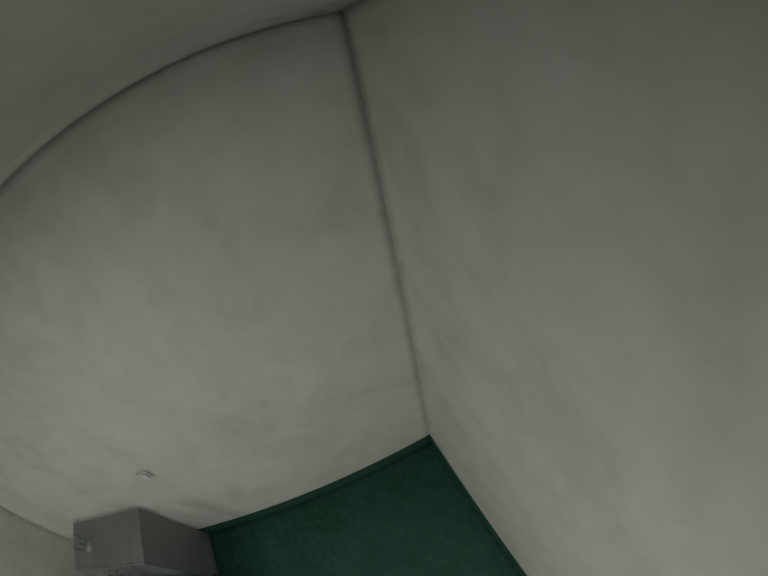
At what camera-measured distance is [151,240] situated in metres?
0.764

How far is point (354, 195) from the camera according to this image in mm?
991

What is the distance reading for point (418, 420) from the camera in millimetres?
2081

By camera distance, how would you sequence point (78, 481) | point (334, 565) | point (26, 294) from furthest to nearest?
point (334, 565) → point (78, 481) → point (26, 294)

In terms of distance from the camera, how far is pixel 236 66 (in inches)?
24.62

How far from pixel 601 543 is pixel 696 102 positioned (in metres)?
0.967

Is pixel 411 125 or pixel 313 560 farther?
pixel 313 560

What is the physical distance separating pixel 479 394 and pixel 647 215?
83.9 cm

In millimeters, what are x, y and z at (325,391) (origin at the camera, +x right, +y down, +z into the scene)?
(-278, 492, 1468)

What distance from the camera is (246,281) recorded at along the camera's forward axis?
3.234 feet

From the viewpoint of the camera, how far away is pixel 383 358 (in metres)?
1.513

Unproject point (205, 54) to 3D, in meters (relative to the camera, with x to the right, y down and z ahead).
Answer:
(-0.443, -0.580, 0.569)

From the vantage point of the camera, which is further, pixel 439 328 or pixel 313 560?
pixel 313 560

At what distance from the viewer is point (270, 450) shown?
1.568 metres

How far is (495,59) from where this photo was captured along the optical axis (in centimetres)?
35.5

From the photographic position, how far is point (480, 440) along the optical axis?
46.37 inches

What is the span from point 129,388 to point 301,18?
4.604 feet

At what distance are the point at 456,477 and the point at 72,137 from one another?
2704 mm

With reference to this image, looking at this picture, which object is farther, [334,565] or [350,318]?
[334,565]

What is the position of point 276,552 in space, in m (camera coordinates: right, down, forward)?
(-0.836, 2.056, 1.827)

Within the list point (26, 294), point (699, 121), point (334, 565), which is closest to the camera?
point (699, 121)

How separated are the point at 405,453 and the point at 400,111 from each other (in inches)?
94.37

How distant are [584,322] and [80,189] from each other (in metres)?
1.190
